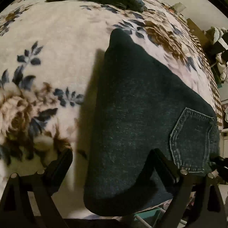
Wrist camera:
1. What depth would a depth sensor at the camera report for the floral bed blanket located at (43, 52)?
around 11.5 centimeters
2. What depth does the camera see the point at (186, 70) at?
around 21.0 centimeters
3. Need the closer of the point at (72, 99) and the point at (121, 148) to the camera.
the point at (121, 148)
